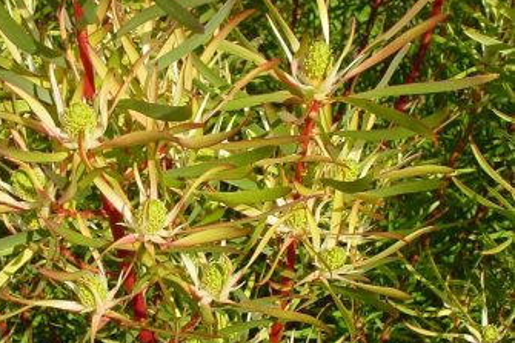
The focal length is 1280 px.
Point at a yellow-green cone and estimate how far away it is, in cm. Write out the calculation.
Location: (317, 62)
Edge pixels: (312, 83), (322, 40)
Apparent size = √((322 - 312)² + (83 - 40)²) = 44 px
Physical size ≈ 1.6 cm
Distance = focal length · physical size / apparent size = 1280 · 1.6 / 44 = 46.5 cm
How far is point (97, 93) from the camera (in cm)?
42.3
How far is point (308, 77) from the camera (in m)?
0.457
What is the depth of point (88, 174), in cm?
41.4
